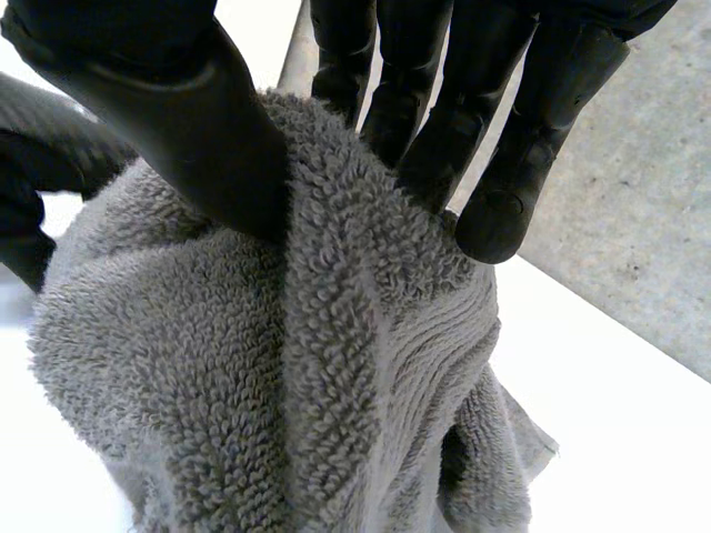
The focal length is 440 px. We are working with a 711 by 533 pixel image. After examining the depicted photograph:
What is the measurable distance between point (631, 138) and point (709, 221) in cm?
14.2

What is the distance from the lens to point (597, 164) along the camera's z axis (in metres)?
0.612

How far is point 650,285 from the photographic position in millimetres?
594

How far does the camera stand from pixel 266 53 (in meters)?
0.903

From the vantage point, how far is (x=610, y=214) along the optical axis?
611mm

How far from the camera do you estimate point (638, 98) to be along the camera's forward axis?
0.570m

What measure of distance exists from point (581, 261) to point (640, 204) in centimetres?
10.8

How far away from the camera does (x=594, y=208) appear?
622 millimetres

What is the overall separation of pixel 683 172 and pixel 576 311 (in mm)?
220

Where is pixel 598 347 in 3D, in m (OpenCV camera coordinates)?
(0.306, 0.104, 0.539)

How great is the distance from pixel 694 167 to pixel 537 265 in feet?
0.770

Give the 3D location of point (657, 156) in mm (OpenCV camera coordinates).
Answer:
(399, -140, 566)

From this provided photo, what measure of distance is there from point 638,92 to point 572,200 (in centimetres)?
15.8

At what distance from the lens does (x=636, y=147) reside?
0.580m

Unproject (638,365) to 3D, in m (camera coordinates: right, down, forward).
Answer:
(0.354, 0.128, 0.536)

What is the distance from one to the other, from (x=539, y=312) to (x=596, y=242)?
0.163 meters

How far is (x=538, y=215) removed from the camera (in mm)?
674

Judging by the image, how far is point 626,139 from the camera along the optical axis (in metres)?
0.586
